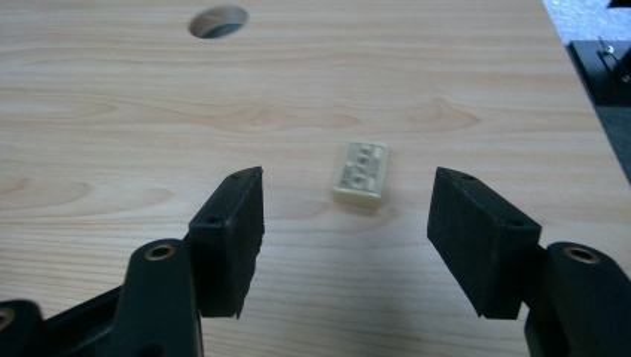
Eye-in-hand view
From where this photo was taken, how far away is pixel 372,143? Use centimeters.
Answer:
16.2 centimeters
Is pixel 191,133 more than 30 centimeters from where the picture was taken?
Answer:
no
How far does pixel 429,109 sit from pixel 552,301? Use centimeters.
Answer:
14.4 centimeters
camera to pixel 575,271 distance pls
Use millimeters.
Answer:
61 millimeters
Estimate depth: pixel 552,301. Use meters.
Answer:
0.061 meters
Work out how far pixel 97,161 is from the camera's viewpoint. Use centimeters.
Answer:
19.1 centimeters
